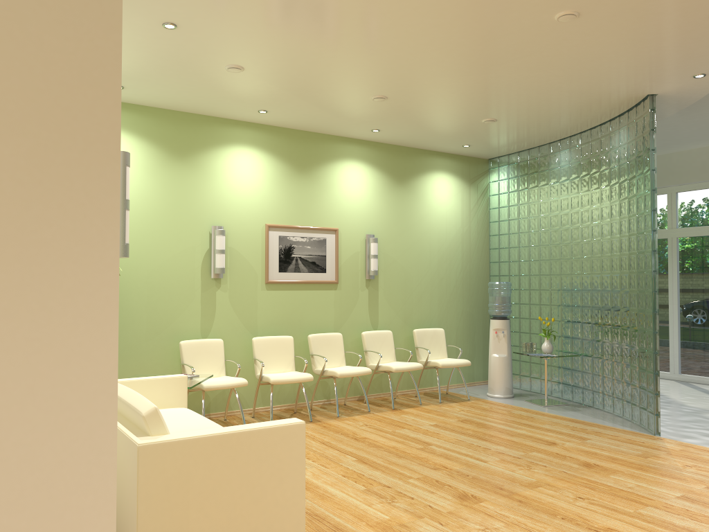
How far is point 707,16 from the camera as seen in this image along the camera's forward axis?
432cm

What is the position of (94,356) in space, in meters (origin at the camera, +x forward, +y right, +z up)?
(2.30, -0.98, -0.34)

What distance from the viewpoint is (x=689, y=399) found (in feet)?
25.9

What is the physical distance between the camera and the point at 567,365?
25.6 feet

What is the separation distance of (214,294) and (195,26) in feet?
10.3

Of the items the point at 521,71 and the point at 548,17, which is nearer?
the point at 548,17

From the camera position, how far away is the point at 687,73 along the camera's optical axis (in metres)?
5.46

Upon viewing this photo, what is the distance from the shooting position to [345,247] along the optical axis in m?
7.78

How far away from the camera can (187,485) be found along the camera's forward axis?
2912 mm

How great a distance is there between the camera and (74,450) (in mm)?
2259

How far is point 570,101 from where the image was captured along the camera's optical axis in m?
6.31

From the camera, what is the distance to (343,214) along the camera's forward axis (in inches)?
306

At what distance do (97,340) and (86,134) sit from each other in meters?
0.77

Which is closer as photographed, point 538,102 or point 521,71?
point 521,71

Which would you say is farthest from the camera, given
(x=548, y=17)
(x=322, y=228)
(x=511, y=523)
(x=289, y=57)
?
(x=322, y=228)

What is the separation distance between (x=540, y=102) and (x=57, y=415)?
5.57 meters

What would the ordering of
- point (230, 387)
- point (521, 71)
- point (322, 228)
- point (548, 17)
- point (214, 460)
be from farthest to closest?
point (322, 228) → point (230, 387) → point (521, 71) → point (548, 17) → point (214, 460)

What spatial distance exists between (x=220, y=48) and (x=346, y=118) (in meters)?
2.30

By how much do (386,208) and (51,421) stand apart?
627 cm

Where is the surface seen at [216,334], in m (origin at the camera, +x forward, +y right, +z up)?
(6.83, -1.54, -0.76)

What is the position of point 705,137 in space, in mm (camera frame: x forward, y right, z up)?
(8470, 4838, 1772)

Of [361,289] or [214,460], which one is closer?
[214,460]

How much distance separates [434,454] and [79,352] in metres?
3.73
